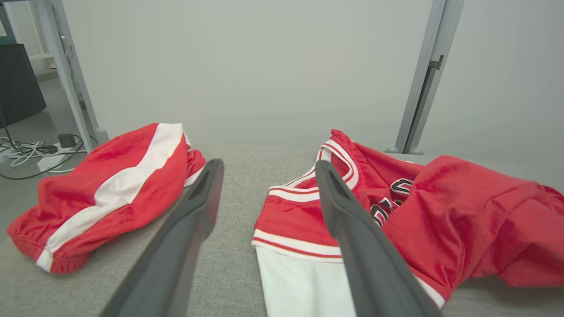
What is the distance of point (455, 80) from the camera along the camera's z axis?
606 mm

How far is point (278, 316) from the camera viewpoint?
0.18m

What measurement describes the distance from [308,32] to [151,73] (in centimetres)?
46.2

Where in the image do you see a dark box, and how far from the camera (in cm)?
(17, 85), 136.4 cm

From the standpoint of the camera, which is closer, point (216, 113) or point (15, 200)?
point (216, 113)

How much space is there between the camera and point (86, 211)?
223mm

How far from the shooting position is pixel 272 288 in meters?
0.19

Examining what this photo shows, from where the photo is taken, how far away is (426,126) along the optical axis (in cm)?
67.5

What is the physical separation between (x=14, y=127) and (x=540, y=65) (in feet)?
7.80

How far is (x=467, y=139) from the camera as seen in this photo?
67.8 cm

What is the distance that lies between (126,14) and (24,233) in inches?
24.78

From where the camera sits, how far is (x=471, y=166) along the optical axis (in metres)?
0.22

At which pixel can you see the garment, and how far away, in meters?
(454, 221), 0.192 meters

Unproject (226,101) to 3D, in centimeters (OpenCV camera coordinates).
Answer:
(-16.2, -16.6, 70.0)

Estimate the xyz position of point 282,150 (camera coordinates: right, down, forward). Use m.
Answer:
(0.001, -0.013, 0.429)

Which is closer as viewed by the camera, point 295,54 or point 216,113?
point 295,54

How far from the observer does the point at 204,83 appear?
680mm

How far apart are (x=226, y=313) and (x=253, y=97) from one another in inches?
22.92
